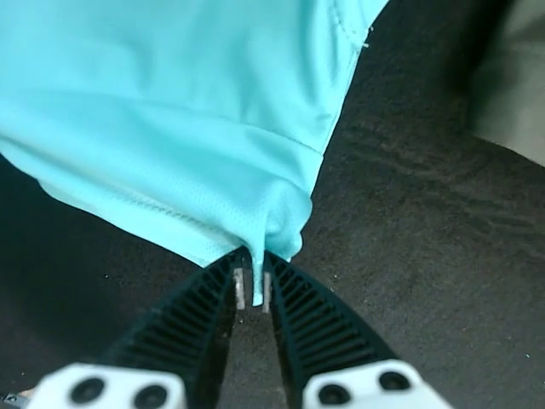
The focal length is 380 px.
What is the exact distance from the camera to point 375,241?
0.21m

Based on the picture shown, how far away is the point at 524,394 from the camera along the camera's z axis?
0.26m

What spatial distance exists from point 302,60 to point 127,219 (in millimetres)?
103

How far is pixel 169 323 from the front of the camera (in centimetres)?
9.3

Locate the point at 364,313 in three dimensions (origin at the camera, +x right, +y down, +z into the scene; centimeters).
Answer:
(4.9, 6.4, 22.8)

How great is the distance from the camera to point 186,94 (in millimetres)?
165

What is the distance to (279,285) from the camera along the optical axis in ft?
0.37

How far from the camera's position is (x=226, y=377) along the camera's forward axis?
248 mm

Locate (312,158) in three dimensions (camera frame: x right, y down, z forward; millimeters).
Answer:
(14, -20, 170)

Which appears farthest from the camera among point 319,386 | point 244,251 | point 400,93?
point 400,93

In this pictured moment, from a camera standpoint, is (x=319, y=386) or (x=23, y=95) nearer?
(x=319, y=386)

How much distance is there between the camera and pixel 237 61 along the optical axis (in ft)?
0.53

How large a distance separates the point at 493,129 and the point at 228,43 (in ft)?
0.36

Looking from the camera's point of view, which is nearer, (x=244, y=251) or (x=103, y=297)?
(x=244, y=251)

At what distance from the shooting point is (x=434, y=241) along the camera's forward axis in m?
0.21

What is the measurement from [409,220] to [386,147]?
4.3 cm
